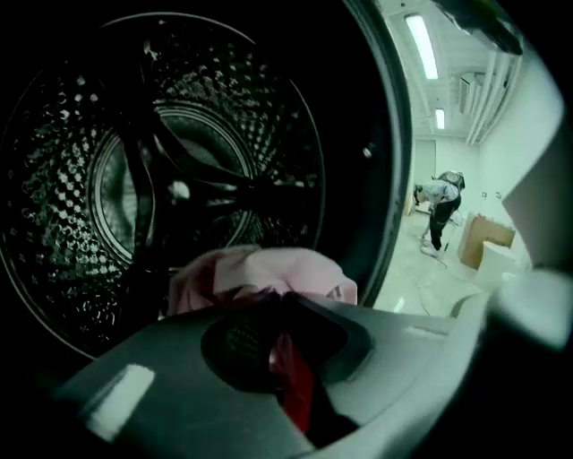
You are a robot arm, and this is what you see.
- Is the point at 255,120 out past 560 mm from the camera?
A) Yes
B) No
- B
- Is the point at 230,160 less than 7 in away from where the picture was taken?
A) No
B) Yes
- A
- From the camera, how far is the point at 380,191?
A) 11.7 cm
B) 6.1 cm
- A
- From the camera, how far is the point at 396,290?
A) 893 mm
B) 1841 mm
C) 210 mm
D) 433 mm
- A
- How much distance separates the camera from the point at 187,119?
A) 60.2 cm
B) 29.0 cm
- B
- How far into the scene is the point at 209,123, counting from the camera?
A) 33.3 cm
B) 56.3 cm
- A
